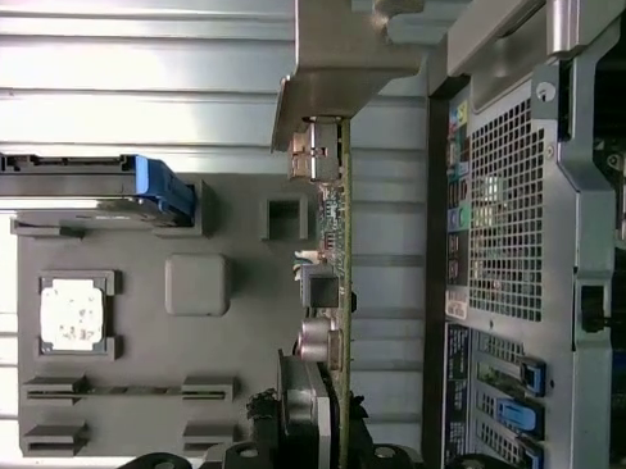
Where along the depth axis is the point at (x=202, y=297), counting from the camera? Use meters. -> ~0.23 m
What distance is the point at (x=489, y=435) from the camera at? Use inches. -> ~13 in
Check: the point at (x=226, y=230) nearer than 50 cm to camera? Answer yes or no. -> Yes
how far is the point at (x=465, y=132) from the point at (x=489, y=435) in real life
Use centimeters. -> ~20 cm
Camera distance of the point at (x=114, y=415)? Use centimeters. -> ~35 cm
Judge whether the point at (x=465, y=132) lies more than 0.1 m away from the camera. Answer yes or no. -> Yes
